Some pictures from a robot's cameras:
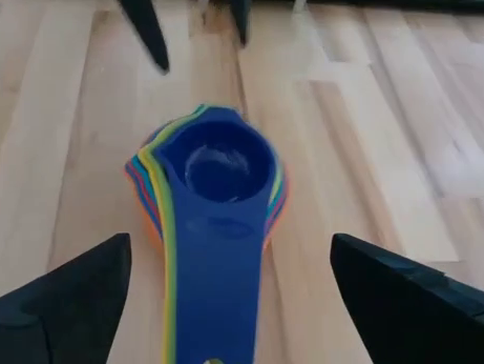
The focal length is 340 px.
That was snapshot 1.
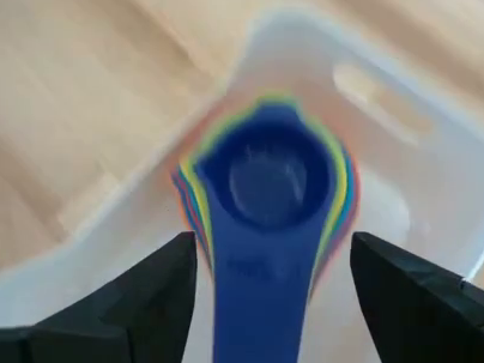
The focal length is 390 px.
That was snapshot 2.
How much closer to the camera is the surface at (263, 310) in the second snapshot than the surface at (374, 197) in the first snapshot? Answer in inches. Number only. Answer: 4.8
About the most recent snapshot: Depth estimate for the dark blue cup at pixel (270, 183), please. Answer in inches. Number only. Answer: 6.4
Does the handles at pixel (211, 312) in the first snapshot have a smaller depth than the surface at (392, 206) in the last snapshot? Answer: Yes.
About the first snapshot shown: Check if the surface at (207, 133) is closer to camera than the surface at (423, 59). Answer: Yes.
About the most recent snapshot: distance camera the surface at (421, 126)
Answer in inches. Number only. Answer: 10.0
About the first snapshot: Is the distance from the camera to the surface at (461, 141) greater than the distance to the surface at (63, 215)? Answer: Yes.
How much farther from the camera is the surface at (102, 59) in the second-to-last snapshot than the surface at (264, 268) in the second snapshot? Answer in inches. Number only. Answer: 5.6
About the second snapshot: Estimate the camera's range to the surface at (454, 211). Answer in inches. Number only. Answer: 9.3
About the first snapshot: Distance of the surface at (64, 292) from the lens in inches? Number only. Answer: 2.5
